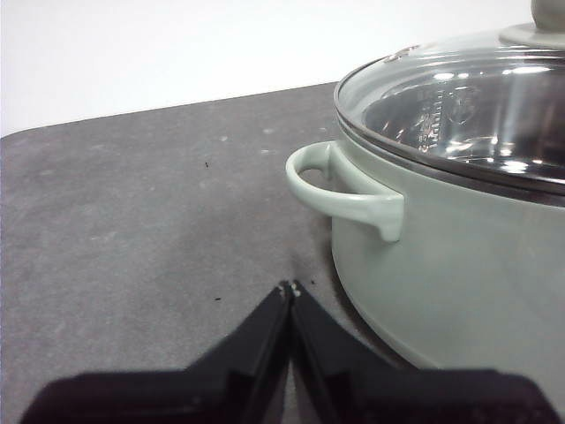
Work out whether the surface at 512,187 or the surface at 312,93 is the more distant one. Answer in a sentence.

It's the surface at 312,93.

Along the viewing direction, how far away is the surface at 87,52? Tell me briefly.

Depth: 66.7 cm.

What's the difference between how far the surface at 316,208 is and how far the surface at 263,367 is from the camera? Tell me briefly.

By about 10.8 cm.

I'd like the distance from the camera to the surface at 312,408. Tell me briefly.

Depth: 8.7 cm.

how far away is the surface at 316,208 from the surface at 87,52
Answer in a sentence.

It's about 64.5 cm.

